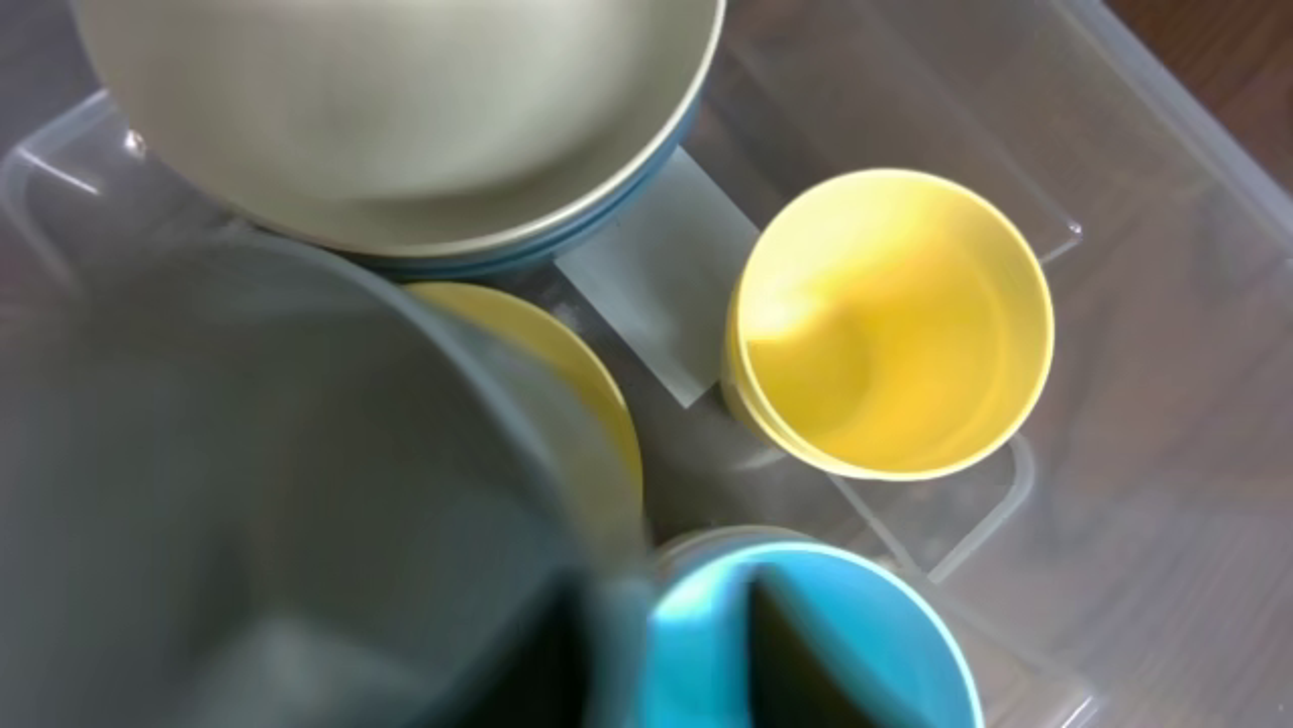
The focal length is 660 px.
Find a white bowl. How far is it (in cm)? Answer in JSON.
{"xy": [411, 128], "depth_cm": 23.3}
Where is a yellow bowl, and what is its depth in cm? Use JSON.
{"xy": [891, 342], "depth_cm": 22.1}
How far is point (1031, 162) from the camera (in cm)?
28.1
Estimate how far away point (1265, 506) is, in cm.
26.9
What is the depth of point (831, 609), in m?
0.144
